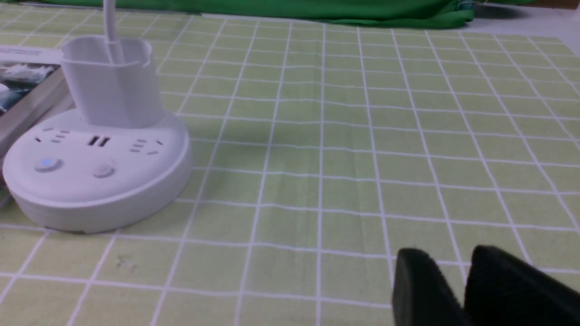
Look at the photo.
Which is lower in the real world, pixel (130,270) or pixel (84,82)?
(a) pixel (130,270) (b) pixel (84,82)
a
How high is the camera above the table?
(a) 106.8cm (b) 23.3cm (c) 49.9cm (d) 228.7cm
b
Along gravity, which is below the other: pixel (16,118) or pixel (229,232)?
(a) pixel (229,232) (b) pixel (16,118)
a
